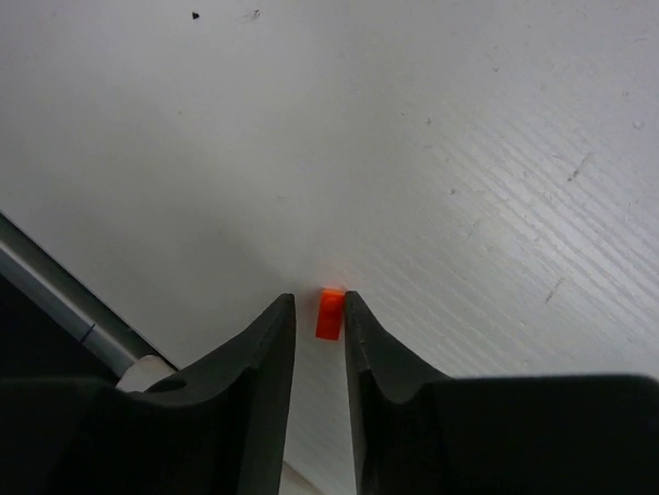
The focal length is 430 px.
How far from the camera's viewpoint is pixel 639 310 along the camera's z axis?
0.475ft

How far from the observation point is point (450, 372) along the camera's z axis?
0.152m

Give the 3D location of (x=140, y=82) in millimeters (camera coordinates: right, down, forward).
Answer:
(-69, -60, 156)

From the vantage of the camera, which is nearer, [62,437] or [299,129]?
[62,437]

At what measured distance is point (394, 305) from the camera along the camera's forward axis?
0.152 metres

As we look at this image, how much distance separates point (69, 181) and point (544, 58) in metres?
0.175

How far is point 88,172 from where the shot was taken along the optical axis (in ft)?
0.524

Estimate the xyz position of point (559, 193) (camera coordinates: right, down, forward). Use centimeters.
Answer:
(7.8, -1.8, 14.5)

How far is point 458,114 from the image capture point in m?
0.147

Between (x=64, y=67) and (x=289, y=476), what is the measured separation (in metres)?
0.164

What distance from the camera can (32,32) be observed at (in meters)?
0.159

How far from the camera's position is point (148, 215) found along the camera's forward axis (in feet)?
0.520

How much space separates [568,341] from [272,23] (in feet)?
0.498

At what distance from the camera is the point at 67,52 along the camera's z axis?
0.518 feet

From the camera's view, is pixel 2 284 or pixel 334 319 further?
pixel 2 284

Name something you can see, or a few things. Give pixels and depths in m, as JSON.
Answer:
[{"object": "metal strip", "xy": [38, 285], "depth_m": 0.162}, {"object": "tiny orange lego", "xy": [330, 314], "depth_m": 0.118}]

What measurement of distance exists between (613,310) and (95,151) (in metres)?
0.193
